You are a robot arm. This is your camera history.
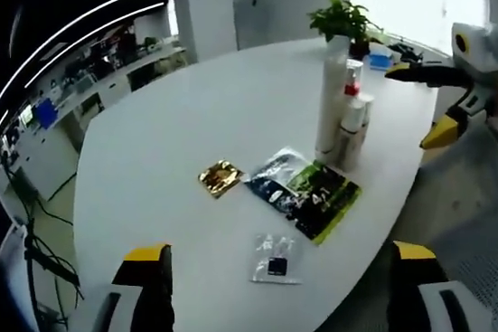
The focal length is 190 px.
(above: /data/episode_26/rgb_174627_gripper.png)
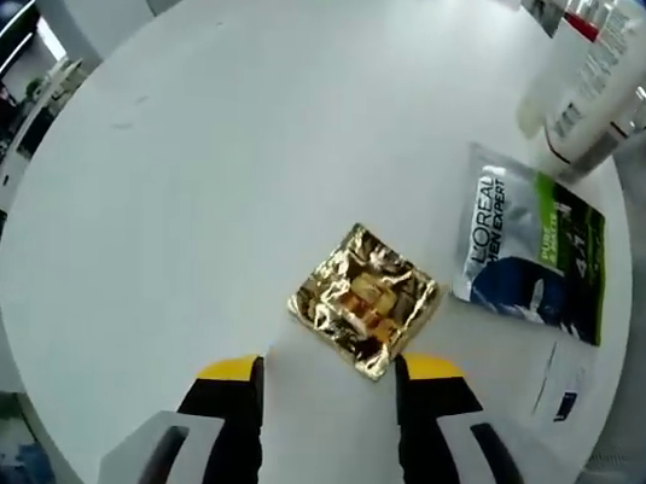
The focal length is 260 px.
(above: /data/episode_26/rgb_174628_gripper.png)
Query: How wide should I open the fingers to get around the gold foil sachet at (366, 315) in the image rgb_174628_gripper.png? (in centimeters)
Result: approximately 6.4cm
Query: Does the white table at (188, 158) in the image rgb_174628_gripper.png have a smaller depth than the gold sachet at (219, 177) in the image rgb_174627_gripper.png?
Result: yes
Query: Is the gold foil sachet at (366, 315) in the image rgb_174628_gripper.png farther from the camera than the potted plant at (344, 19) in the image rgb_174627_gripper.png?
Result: no
